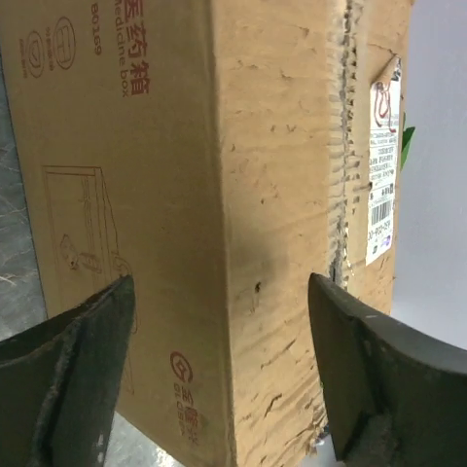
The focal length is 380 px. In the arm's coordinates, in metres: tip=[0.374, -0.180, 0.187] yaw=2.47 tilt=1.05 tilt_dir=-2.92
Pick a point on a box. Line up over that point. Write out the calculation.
Box: at (193, 131)
Where the gripper would land: (219, 284)
Error right in the image ≈ -0.013 m
Error up in the image ≈ 0.056 m
Image right, in the arm's axes = (cos(yaw), sin(yaw)) = (cos(2.47), sin(2.47)) = (-0.783, 0.622)
Image up, in the arm's axes = (-sin(yaw), cos(yaw)) = (-0.622, -0.783)
Move = error right × image right + error up × image up = -0.013 × (-0.783, 0.622) + 0.056 × (-0.622, -0.783) = (-0.025, -0.052) m
New position = tip + move = (0.374, -0.180) + (-0.025, -0.052) = (0.349, -0.232) m
Length of the move = √((-0.025)² + (-0.052)²) = 0.058 m
Lined up before moving (within 0.02 m)? 0.058 ≥ 0.02, so no
